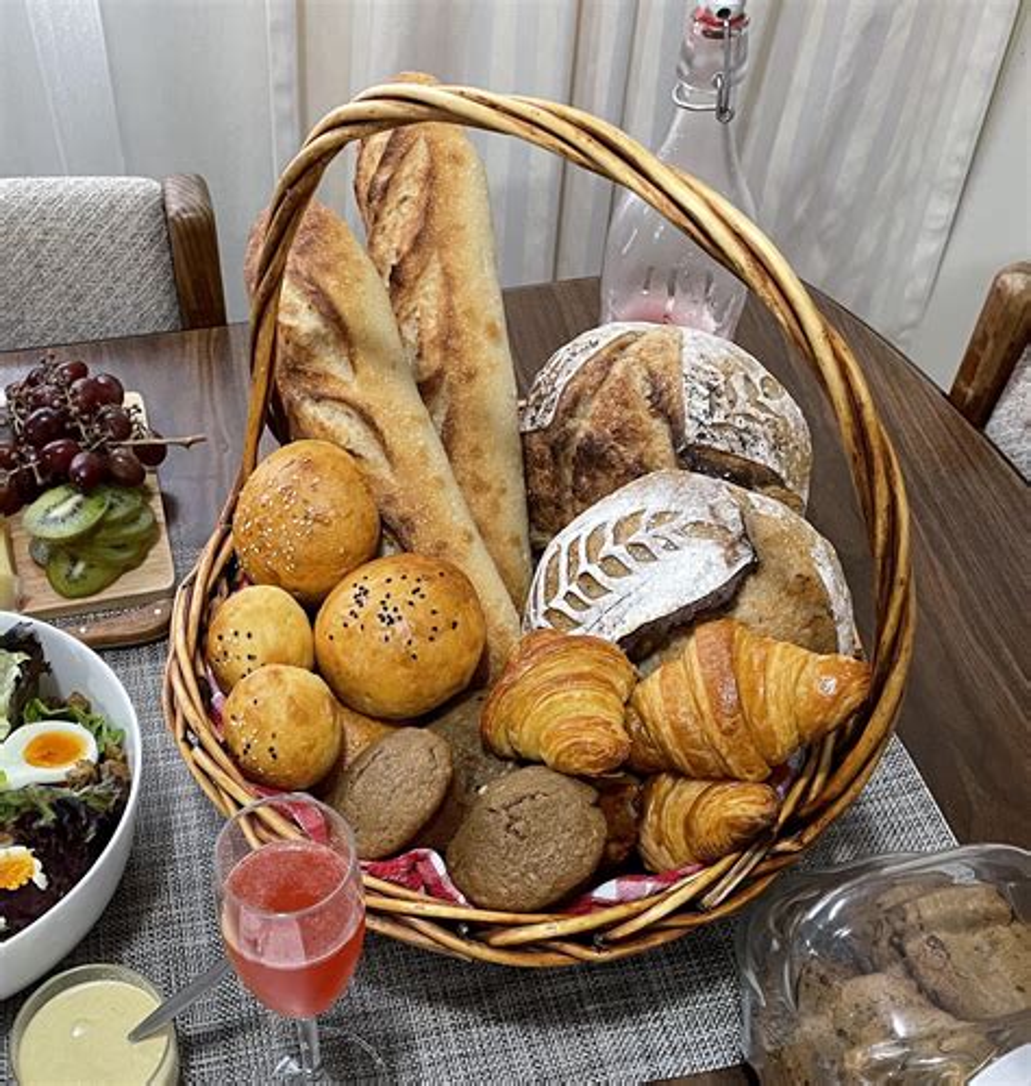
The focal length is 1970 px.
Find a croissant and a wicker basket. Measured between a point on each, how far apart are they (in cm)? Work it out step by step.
Croissant: pixel (738, 704), depth: about 100.6 cm
Wicker basket: pixel (868, 475), depth: about 100.3 cm
Difference across the image: about 13.4 cm
Depth difference = 100.6 - 100.3 = 0.3 cm
Total distance = sqrt(difference across the image^2 + depth difference^2) = sqrt(13.4^2 + 0.3^2) = 13.4 cm
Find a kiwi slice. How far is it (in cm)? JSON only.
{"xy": [64, 514], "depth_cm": 128.8}
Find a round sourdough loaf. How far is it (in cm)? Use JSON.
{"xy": [690, 566], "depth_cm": 110.4}
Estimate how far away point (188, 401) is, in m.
1.45
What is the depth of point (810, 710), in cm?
99.9
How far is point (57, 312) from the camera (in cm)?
161.9
